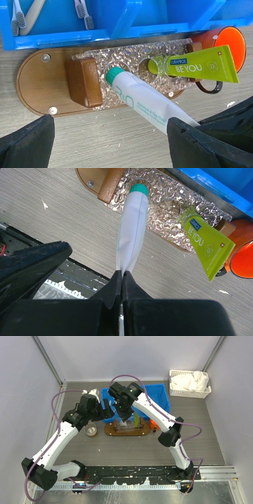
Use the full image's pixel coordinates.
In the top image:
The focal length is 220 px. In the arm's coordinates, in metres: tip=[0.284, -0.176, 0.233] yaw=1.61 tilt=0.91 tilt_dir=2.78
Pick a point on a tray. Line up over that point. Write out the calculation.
Tray: at (40, 84)
Where the gripper would land: (52, 98)
Offset right in the image ≈ -0.017 m
Offset up in the image ≈ 0.021 m
Image right, in the arm's axes = (cos(yaw), sin(yaw)) = (cos(1.61), sin(1.61)) = (-0.039, 0.999)
Image up, in the arm's axes = (-sin(yaw), cos(yaw)) = (-0.999, -0.039)
Move = offset right · image right + offset up · image up = -0.017 · (-0.039, 0.999) + 0.021 · (-0.999, -0.039) = (-0.020, -0.018) m
New position = tip + move = (0.284, -0.176) + (-0.020, -0.018) = (0.264, -0.194) m
Distance to move = √((-0.020)² + (-0.018)²) = 0.027 m
Lined up before the move (within 0.02 m)? 0.027 ≥ 0.02, so no
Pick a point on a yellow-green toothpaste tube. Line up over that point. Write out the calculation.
Yellow-green toothpaste tube: at (203, 65)
Where the gripper would land: (52, 98)
Offset right in the image ≈ 0.154 m
Offset up in the image ≈ 0.045 m
Image right, in the arm's axes = (cos(yaw), sin(yaw)) = (cos(1.61), sin(1.61)) = (-0.039, 0.999)
Image up, in the arm's axes = (-sin(yaw), cos(yaw)) = (-0.999, -0.039)
Move = offset right · image right + offset up · image up = 0.154 · (-0.039, 0.999) + 0.045 · (-0.999, -0.039) = (-0.051, 0.152) m
New position = tip + move = (0.284, -0.176) + (-0.051, 0.152) = (0.233, -0.024) m
Distance to move = √((-0.051)² + 0.152²) = 0.160 m
Lined up before the move (within 0.02 m)? 0.160 ≥ 0.02, so no
